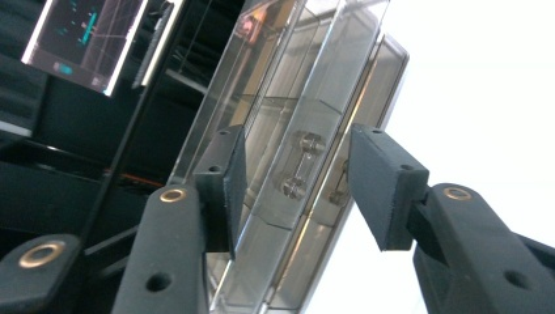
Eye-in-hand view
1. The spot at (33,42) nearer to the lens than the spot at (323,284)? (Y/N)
N.
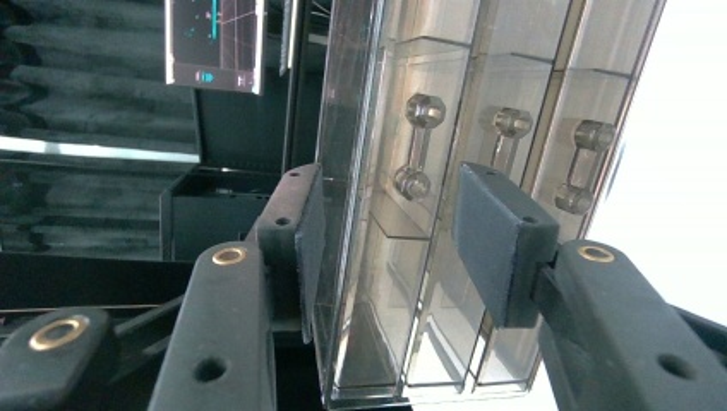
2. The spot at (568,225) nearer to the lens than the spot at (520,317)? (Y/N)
N.
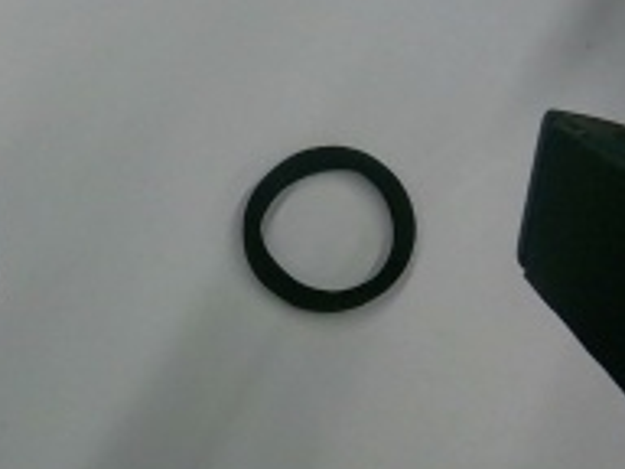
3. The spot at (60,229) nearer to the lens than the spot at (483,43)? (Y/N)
Y.
